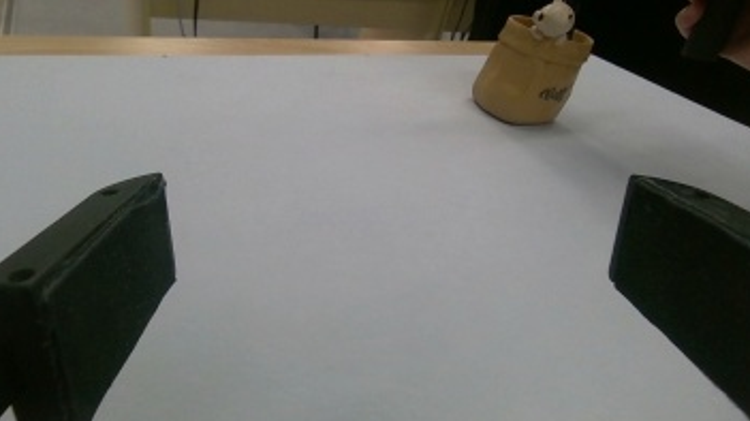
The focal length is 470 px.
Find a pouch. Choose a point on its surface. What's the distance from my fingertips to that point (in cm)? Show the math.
Where the fingertips would meet: at (385, 194), depth ~ 11.2 cm
Pouch: at (533, 73), depth ~ 38.3 cm
Ahead = object depth - fingertip depth = 38.3 - 11.2 = 27.1 cm
Right of the fingertips ~ 14.6 cm
Down from the fingertips ~ -9.5 cm
Total distance = sqrt(ahead**2 + right**2 + down**2) = sqrt(27.1**2 + 14.6**2 + (-9.5)**2) = 32.2 cm
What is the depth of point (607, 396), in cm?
19.4
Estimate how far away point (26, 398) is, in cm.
6.3
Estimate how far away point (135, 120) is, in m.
0.292
